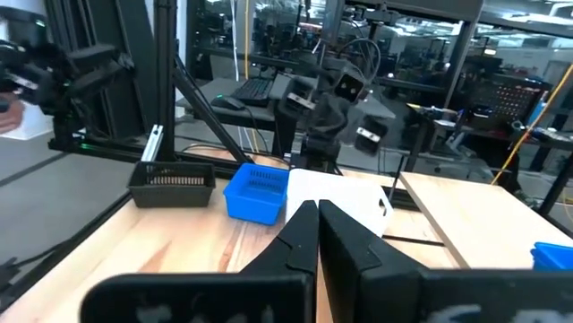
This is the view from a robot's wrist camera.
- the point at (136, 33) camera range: 78.1 inches
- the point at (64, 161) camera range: 92.5 inches
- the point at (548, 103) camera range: 85.8 inches
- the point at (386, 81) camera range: 143.6 inches
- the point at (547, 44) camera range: 130.5 inches
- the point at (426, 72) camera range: 140.3 inches
